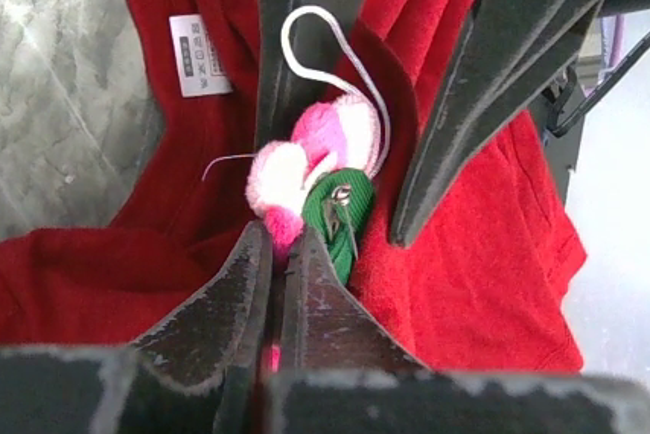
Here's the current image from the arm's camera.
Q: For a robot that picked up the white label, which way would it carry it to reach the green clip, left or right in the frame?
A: right
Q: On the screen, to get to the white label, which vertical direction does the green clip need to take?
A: up
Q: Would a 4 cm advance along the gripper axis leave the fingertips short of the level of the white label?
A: yes
